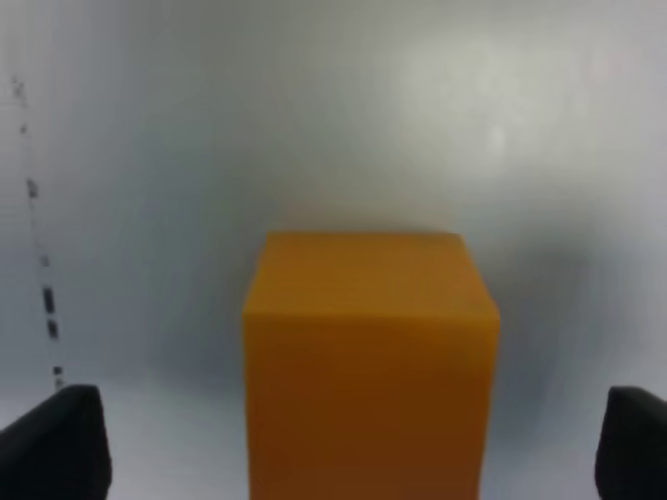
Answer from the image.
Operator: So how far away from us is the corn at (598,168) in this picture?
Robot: I don't see the corn anywhere in the frame.
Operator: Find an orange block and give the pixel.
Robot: (369,354)
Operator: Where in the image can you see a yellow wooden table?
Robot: I can't spot any yellow wooden table.
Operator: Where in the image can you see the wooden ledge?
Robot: I don't see a wooden ledge.
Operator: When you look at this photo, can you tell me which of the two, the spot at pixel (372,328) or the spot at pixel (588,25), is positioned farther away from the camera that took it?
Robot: The spot at pixel (588,25), I'd say.
